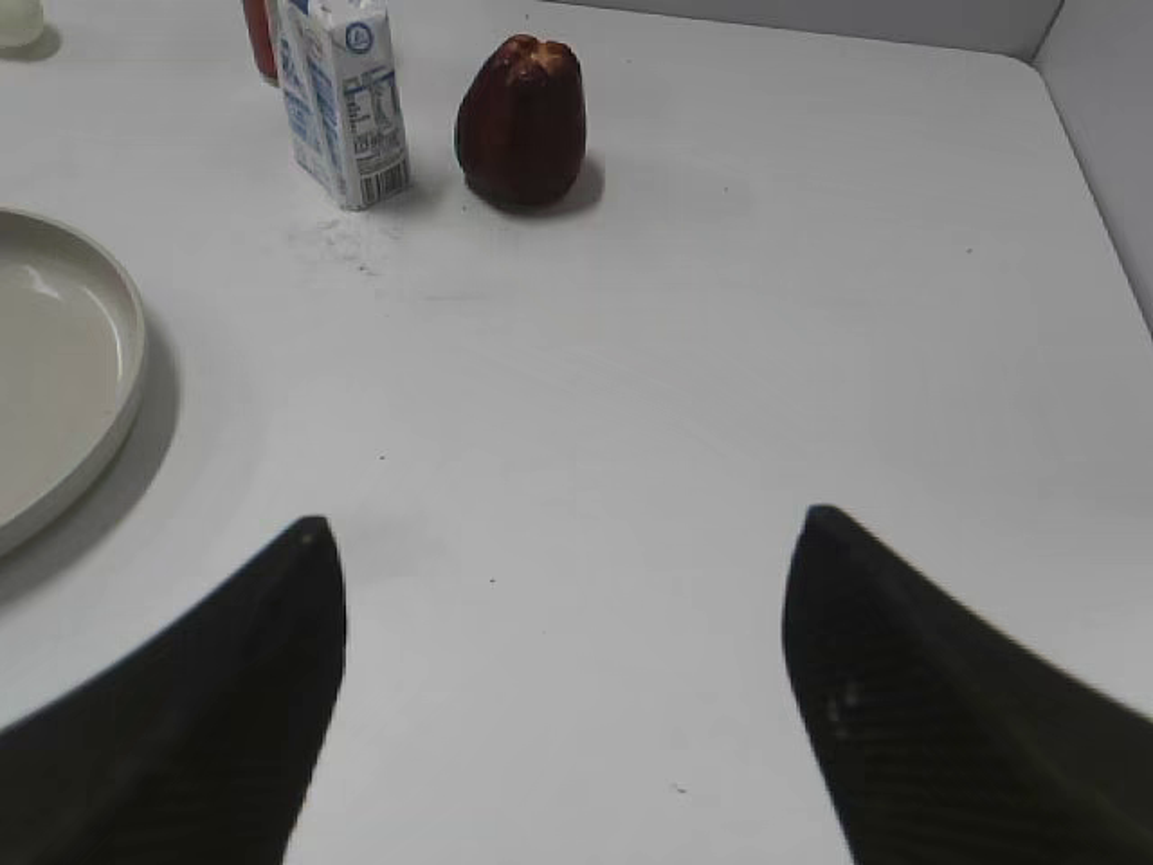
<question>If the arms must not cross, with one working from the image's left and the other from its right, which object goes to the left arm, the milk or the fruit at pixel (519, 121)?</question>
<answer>The milk.</answer>
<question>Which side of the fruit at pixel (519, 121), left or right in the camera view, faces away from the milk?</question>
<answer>Right.</answer>
